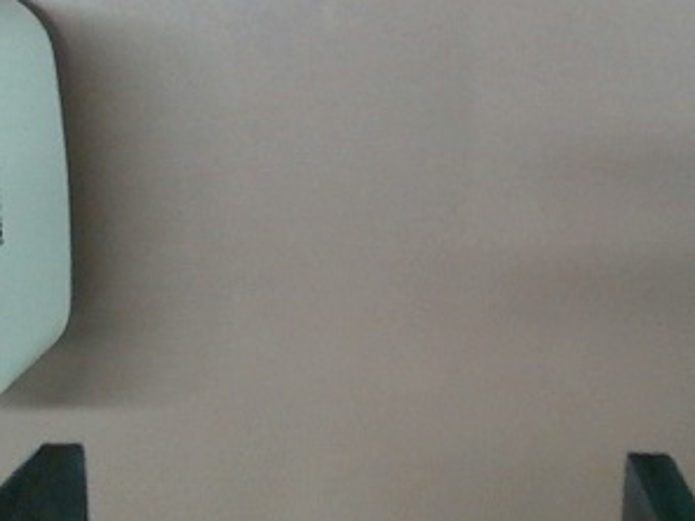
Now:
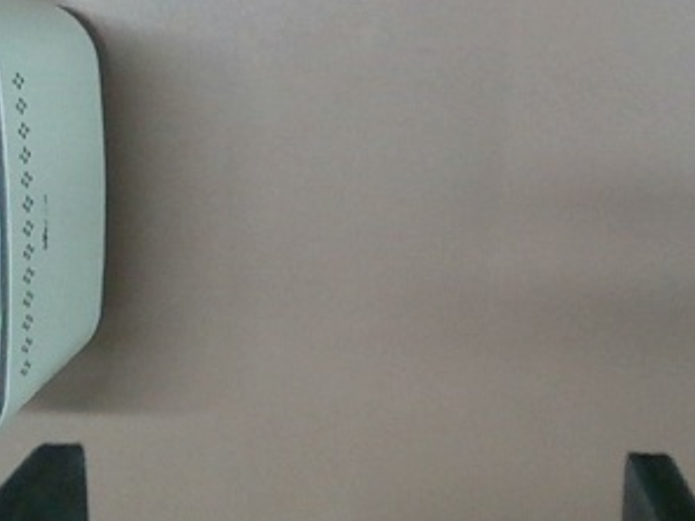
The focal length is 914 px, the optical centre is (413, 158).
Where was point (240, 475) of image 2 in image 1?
[223, 465]
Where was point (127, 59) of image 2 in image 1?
[84, 48]
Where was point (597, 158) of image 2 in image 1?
[570, 127]
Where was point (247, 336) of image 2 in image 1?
[222, 325]
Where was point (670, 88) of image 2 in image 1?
[642, 51]
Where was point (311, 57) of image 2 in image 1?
[271, 37]
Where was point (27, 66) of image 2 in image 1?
out of view
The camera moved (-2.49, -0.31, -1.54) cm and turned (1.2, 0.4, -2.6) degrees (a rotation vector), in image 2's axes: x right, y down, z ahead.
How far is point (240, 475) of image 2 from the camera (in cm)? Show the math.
Match in image 1: (223, 465)
Lens distortion: small
Without the rotation = (223, 465) rotated by (-1.2, -0.4, 2.6) degrees = (201, 478)
Shift in x = 201 - 240 = -39 px
Pixels from centre = 201 - 413 = -212 px
Depth = (focal length · move right - pixels from centre · move ahead) / shift = (914 · (-2.49) - (-212) · (-1.54)) / (-39) = (-2275.86 - 326.48) / (-39) = -2602.34 / (-39) = 66.7 cm
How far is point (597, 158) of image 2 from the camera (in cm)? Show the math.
Match in image 1: (570, 127)
Lens distortion: small
Without the rotation = (570, 127) rotated by (-1.2, -0.4, 2.6) degrees = (564, 153)
Shift in x = 564 - 597 = -33 px
Pixels from centre = 564 - 413 = 151 px
Depth = (focal length · move right - pixels from centre · move ahead) / shift = (914 · (-2.49) - 151 · (-1.54)) / (-33) = (-2275.86 - (-232.54)) / (-33) = -2043.32 / (-33) = 61.9 cm
